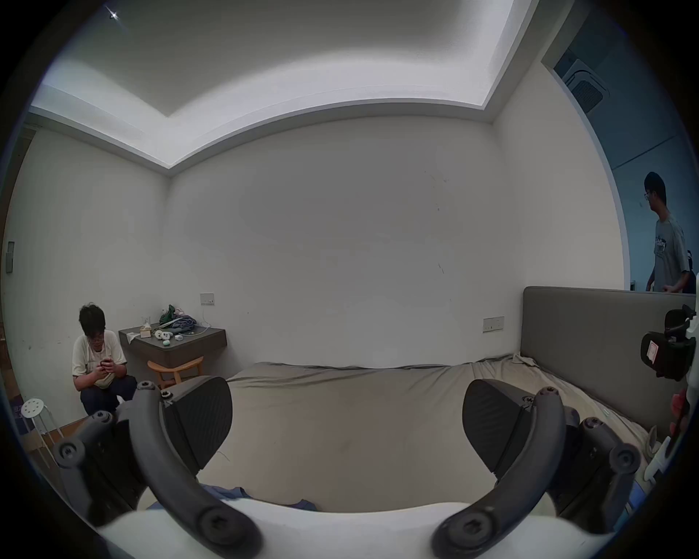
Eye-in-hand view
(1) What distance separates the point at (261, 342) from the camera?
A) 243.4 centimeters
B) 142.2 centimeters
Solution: B
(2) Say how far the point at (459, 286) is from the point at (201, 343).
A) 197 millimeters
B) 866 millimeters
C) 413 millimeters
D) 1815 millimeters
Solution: D
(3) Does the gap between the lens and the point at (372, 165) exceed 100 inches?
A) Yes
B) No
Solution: B
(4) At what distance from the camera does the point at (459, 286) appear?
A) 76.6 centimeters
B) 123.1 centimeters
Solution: B
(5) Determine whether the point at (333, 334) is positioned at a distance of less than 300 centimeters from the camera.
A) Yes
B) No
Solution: A
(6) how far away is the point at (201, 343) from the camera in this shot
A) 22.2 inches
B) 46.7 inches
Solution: B
